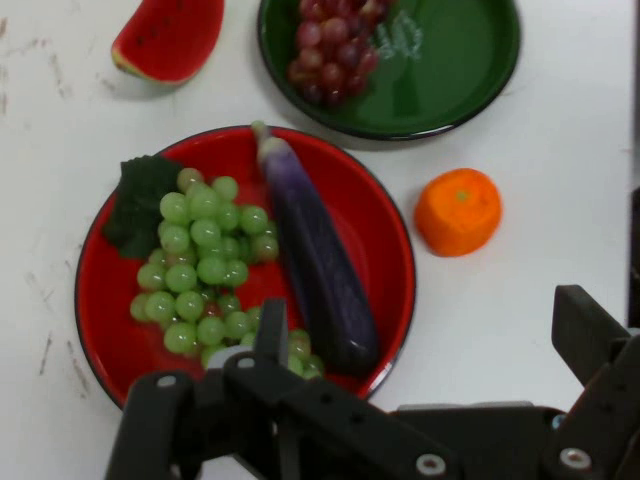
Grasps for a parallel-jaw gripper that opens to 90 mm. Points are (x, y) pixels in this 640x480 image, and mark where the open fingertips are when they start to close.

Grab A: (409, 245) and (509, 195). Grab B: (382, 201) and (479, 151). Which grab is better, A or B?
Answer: A

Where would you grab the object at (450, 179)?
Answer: [[406, 194], [507, 238]]

